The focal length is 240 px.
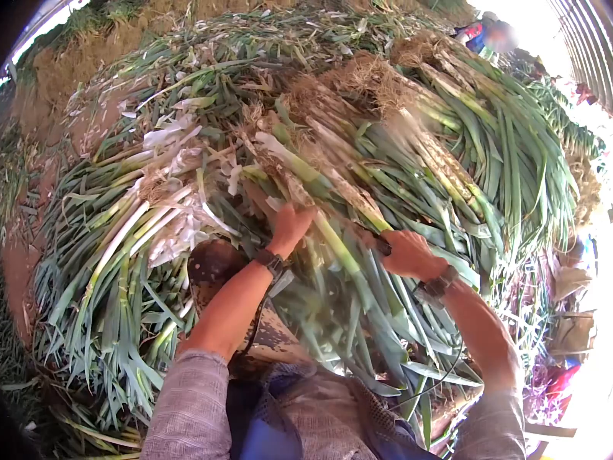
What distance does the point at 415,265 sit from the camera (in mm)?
372

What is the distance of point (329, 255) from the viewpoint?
1.716 ft

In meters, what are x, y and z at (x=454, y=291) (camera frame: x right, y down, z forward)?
(0.235, 0.099, 0.314)

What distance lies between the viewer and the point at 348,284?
0.500m

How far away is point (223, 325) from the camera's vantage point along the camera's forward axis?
322 mm

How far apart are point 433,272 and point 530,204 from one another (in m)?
0.488

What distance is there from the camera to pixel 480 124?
0.482 m

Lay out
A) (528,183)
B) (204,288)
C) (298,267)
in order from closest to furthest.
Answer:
1. (204,288)
2. (528,183)
3. (298,267)

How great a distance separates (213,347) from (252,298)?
0.365 ft

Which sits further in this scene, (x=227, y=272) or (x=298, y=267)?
(x=298, y=267)

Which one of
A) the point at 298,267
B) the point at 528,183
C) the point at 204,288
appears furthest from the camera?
the point at 298,267

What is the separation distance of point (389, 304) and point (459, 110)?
22.38 inches

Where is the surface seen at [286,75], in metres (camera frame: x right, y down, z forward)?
(-0.129, -0.883, 1.138)

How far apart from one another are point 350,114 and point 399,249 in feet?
1.344

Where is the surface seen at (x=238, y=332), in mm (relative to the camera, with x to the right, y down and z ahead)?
(-111, 163, 342)

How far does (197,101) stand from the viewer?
0.888 metres

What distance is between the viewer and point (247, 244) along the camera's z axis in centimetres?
80.7

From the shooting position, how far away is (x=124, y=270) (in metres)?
0.538

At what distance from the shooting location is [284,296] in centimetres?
77.8

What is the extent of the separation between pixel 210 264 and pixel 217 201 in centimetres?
49.8

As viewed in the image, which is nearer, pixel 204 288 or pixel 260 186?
pixel 204 288

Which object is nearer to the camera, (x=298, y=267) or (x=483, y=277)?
(x=483, y=277)

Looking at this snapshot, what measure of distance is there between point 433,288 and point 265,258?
288 millimetres
